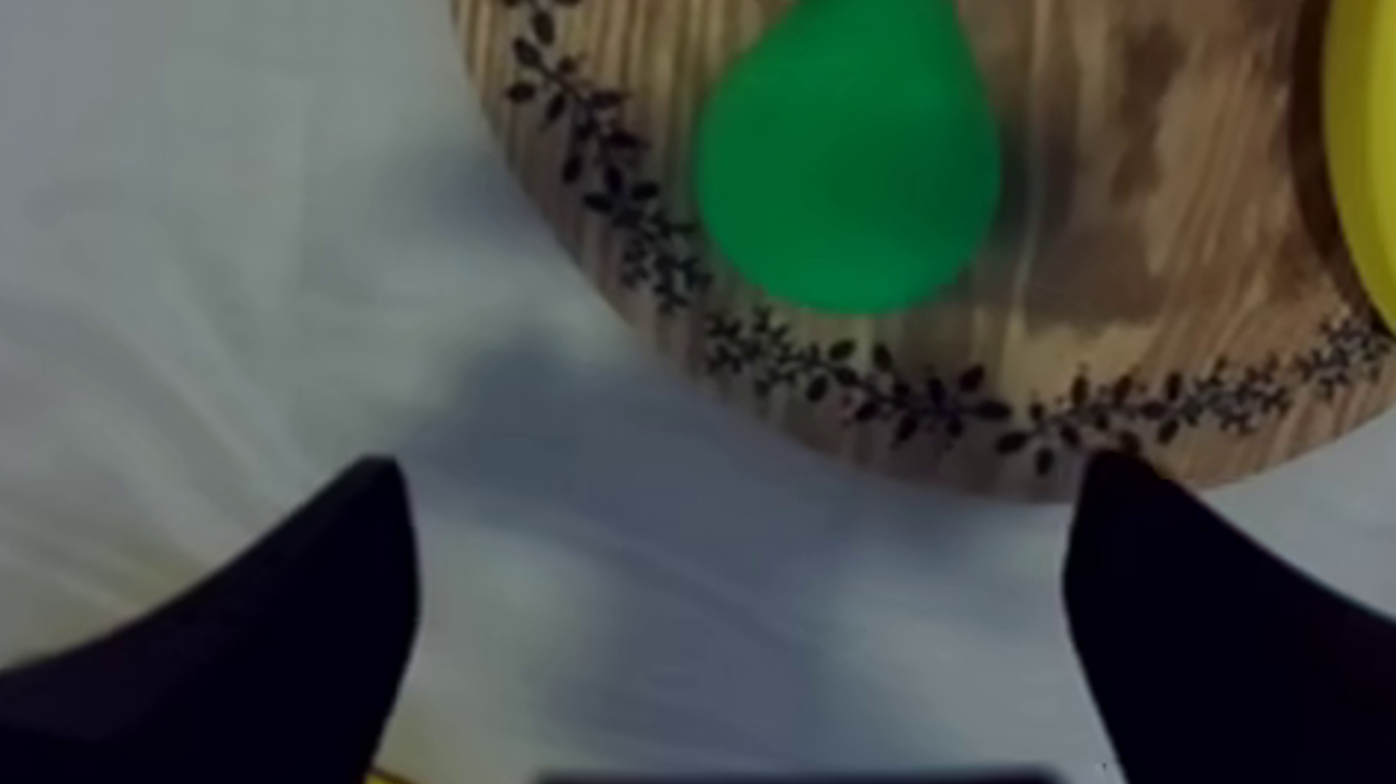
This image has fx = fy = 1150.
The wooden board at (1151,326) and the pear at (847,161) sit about 10.7 cm from each other.
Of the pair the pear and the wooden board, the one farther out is the wooden board.
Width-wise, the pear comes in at 6.5 cm.
